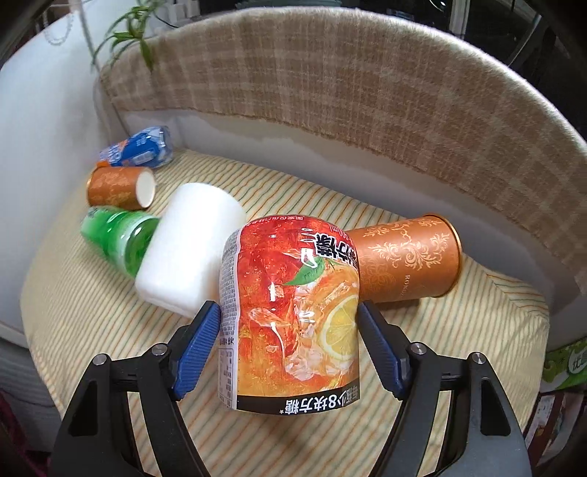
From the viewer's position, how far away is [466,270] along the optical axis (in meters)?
0.19

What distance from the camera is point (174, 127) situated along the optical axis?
1.000 ft

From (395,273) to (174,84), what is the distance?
34.5 centimetres

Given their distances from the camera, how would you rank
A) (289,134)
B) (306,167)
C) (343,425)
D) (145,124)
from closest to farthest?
1. (343,425)
2. (289,134)
3. (306,167)
4. (145,124)

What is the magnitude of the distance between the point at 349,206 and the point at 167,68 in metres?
0.30

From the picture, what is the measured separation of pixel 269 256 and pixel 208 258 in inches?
2.69

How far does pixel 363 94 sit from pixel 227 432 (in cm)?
29.9

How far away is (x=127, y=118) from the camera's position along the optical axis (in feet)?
1.11

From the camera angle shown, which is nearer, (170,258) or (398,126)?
(170,258)

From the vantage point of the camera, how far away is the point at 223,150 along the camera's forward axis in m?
0.30

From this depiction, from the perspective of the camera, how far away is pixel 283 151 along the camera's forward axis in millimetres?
257

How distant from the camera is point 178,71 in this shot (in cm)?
20.2

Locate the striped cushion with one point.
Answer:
(91, 312)

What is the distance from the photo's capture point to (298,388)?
76 mm

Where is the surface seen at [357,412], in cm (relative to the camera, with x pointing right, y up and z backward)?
(5.4, -13.3, -13.6)

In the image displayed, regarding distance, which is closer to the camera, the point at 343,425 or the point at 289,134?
the point at 343,425

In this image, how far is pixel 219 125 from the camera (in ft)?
0.86

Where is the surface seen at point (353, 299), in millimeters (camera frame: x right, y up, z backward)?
(31, -27, -104)

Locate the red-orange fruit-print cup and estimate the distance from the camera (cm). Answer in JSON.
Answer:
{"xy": [294, 312], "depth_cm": 8.9}
